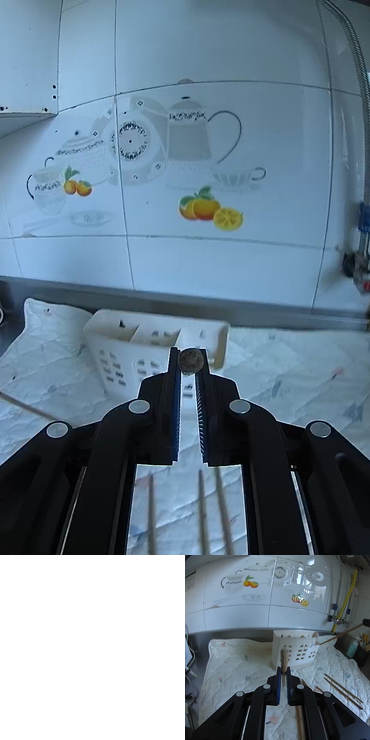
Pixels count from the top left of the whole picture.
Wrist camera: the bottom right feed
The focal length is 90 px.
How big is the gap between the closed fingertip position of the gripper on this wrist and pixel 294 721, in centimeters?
17.0

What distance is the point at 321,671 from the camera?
1.138 ft

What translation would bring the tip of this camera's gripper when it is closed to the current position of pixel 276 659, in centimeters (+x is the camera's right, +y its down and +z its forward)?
(-1.4, 0.9, 18.0)

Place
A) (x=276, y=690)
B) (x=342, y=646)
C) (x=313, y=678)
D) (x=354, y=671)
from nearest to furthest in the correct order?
(x=276, y=690)
(x=313, y=678)
(x=354, y=671)
(x=342, y=646)

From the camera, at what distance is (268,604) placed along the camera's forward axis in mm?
357

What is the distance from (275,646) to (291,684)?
215 mm

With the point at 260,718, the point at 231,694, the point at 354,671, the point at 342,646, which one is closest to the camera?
the point at 260,718

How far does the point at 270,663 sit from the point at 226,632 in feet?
0.818

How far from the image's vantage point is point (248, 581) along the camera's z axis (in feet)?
0.906

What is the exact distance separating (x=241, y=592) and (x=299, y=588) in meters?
0.271

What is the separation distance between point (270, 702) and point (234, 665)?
1.031 feet

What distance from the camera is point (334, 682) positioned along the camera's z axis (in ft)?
0.931

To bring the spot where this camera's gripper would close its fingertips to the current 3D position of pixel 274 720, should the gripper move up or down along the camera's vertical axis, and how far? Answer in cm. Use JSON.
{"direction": "down", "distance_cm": 15.6}

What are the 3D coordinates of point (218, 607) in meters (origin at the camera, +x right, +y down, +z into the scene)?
(-0.269, -0.176, 0.297)

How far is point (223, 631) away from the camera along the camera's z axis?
1.132 feet

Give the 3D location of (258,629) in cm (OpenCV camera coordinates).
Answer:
(-9.0, -8.5, 39.3)

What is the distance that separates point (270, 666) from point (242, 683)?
132mm

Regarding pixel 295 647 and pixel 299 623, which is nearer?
pixel 295 647

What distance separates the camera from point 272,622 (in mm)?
407

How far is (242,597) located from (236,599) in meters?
0.031

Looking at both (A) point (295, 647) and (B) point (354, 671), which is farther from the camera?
(B) point (354, 671)

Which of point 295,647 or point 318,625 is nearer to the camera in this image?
point 295,647

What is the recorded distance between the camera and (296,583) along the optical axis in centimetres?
32.6

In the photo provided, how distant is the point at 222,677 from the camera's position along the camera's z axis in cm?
26.1

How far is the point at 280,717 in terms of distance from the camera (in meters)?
0.179

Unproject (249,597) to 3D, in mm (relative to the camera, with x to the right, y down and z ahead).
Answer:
(-122, -213, 319)

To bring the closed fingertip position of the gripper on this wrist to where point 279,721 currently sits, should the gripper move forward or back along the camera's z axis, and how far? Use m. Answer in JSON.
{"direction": "forward", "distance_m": 0.037}
